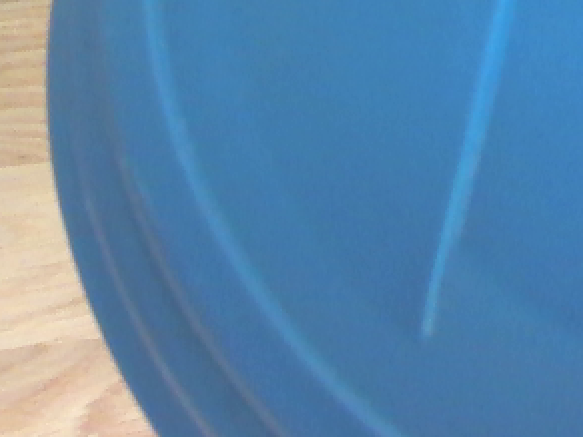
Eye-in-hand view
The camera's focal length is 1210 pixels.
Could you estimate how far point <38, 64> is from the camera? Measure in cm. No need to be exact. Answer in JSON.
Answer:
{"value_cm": 34}
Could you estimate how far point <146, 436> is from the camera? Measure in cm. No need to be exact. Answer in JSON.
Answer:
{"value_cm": 31}
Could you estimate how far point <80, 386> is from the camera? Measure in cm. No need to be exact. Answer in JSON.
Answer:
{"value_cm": 31}
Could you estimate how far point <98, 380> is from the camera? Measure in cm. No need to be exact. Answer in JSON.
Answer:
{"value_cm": 31}
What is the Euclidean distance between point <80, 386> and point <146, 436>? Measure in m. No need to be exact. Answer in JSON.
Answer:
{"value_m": 0.02}
